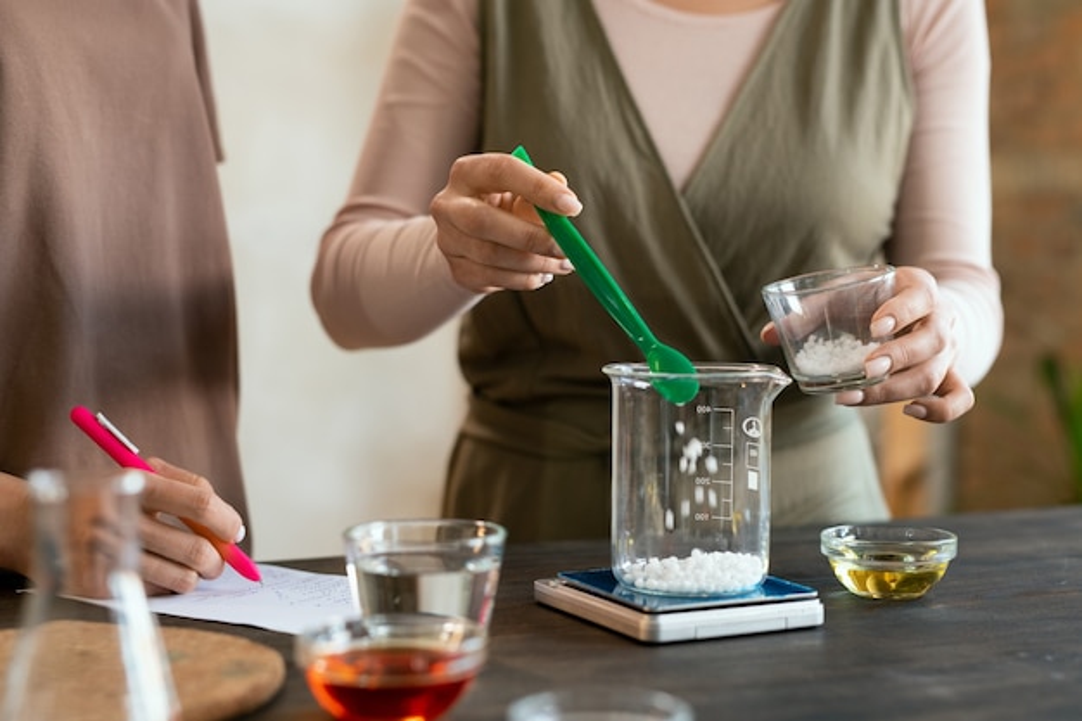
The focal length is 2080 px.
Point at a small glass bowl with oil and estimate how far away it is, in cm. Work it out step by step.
Position in the image: (889, 559)
Edges: (823, 554), (949, 561)
Apparent span = sqrt((949 - 823)^2 + (561 - 554)^2) = 126 px
Actual span: about 6.9 cm
Distance = focal length * actual span / apparent span = 2080 * 6.9 / 126 = 113.9 cm
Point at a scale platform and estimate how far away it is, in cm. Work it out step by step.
Position in the image: (680, 611)
Edges: (534, 597), (821, 614)
Apparent span = sqrt((821 - 534)^2 + (614 - 597)^2) = 288 px
Actual span: about 14.5 cm
Distance = focal length * actual span / apparent span = 2080 * 14.5 / 288 = 104.7 cm
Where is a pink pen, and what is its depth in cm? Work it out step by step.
Position in the image: (135, 460)
Edges: (75, 407), (260, 580)
Apparent span = sqrt((260 - 75)^2 + (580 - 407)^2) = 253 px
Actual span: about 13.8 cm
Distance = focal length * actual span / apparent span = 2080 * 13.8 / 253 = 113.5 cm
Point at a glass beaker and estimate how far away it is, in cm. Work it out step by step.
Position in the image: (692, 479)
Edges: (683, 595), (700, 363)
Apparent span = sqrt((700 - 683)^2 + (595 - 363)^2) = 233 px
Actual span: about 12.0 cm
Distance = focal length * actual span / apparent span = 2080 * 12.0 / 233 = 107.1 cm
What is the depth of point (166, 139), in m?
1.331
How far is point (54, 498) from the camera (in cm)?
82.1
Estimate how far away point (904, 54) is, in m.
1.457
